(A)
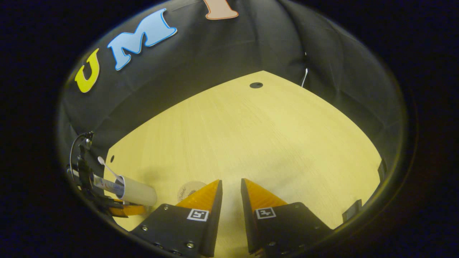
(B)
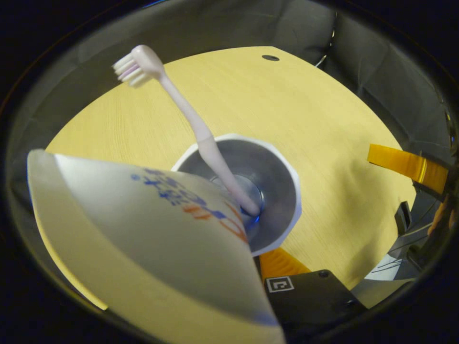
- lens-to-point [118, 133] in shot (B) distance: 24 cm
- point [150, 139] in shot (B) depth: 23 cm
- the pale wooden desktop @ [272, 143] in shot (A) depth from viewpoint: 25 cm
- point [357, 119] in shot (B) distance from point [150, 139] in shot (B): 45 cm
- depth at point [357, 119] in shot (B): 24 cm
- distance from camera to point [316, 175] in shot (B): 20 cm
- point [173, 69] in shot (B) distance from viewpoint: 31 cm
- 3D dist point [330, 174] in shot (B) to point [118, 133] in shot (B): 40 cm
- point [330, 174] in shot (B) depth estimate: 20 cm
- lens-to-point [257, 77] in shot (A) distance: 45 cm
